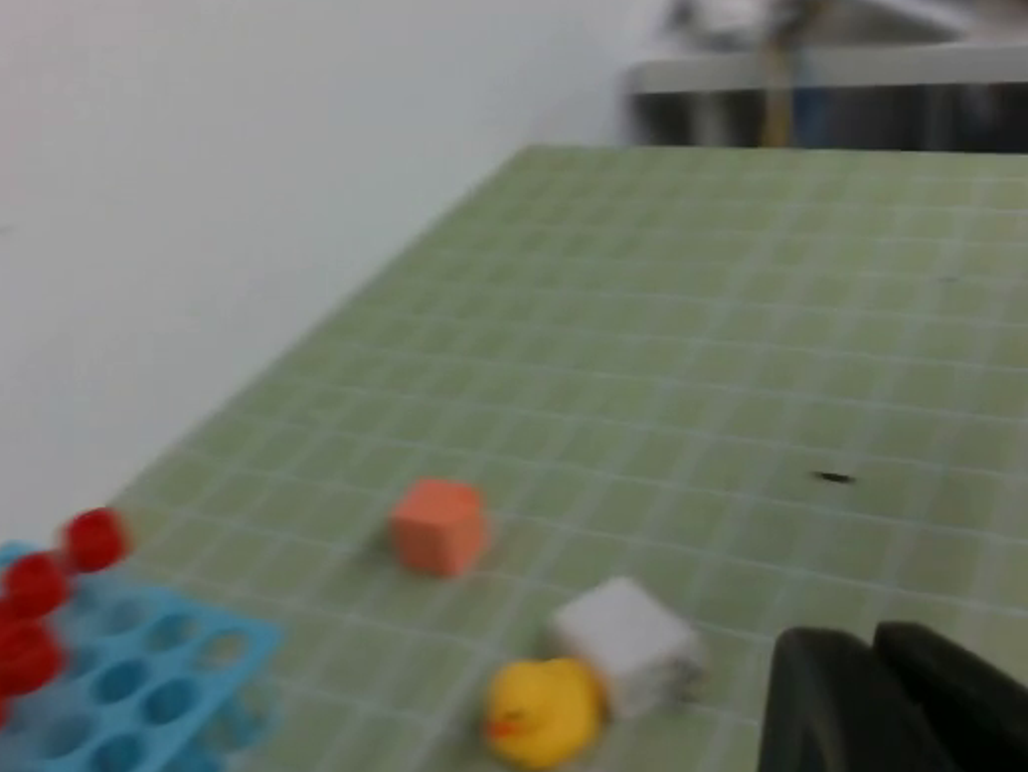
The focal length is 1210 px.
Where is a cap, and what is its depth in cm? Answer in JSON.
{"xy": [98, 544], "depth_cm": 54.5}
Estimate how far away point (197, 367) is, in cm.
80.8
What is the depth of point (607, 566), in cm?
61.2
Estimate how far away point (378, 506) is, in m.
0.701
